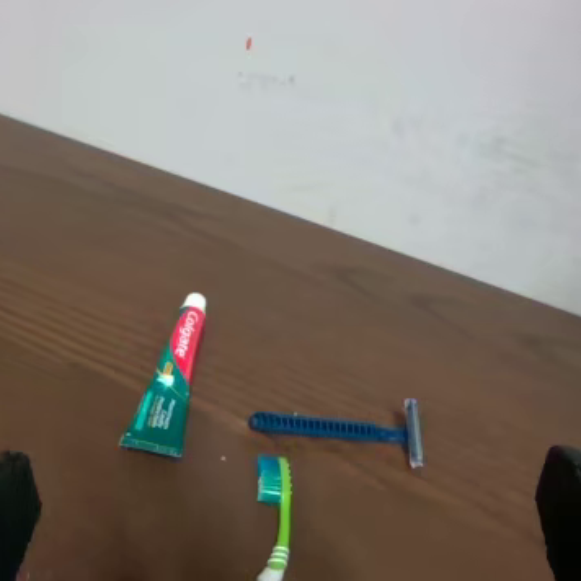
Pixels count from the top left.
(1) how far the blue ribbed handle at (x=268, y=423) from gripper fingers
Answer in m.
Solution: approx 0.24 meters
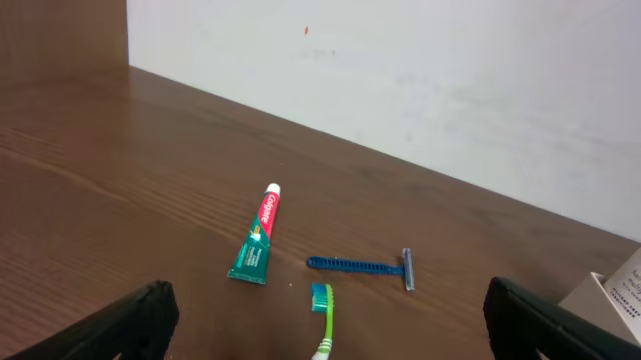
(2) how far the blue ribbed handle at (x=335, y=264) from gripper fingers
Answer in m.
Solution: approx 0.25 meters
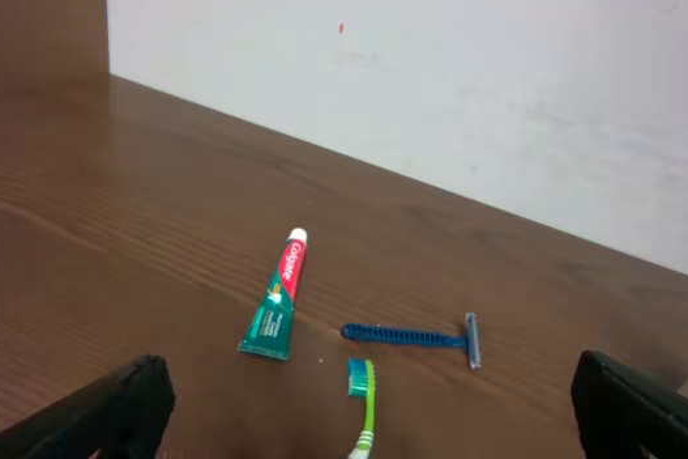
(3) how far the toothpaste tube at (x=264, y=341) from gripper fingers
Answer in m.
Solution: approx 0.22 meters
